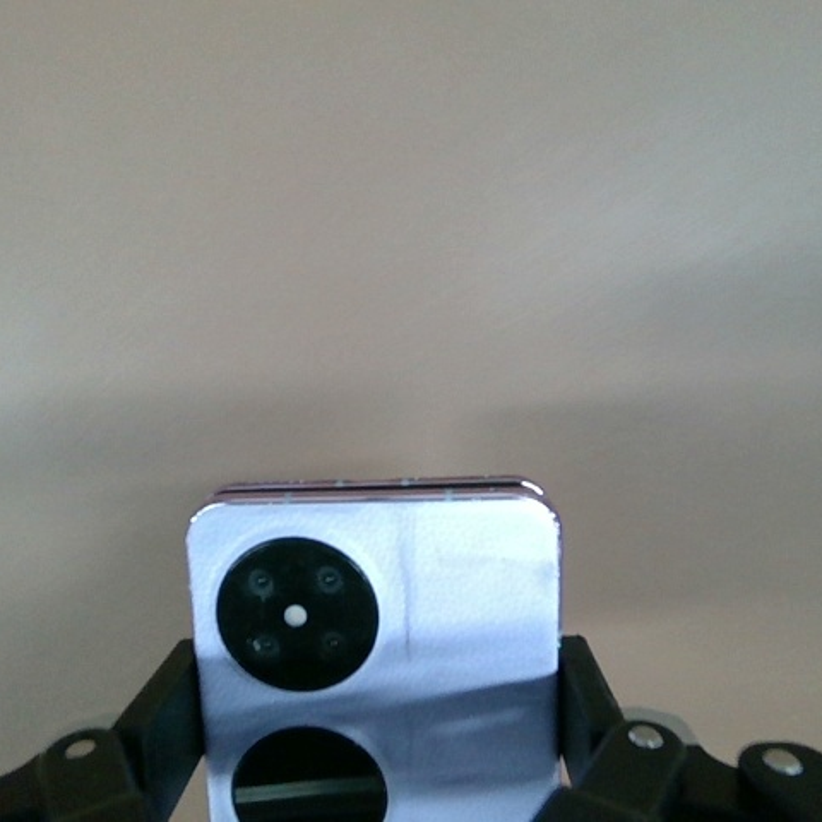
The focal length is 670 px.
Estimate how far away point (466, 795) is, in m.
0.135
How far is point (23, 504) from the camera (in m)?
0.259
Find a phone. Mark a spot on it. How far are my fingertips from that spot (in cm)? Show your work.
Where the fingertips would meet: at (383, 655), depth ≈ 16.4 cm
Phone: at (379, 617), depth ≈ 12.9 cm
Ahead = object depth - fingertip depth = 12.9 - 16.4 = -3.5 cm
Right of the fingertips ≈ 0.1 cm
Down from the fingertips ≈ -2.0 cm
Straight-line distance = √(ahead² + right² + down²) = √((-3.5)² + 0.1² + (-2.0)²) = 4.0 cm
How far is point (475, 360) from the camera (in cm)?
25.6
